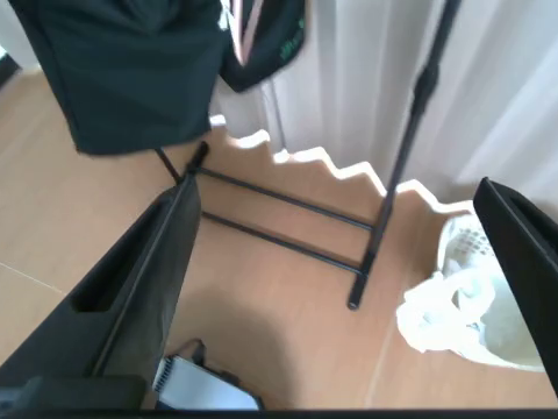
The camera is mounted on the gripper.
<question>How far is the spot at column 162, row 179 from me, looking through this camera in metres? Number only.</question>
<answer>1.40</answer>
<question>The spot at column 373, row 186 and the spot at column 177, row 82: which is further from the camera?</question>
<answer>spot at column 373, row 186</answer>
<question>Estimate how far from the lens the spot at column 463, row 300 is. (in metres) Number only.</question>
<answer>0.85</answer>
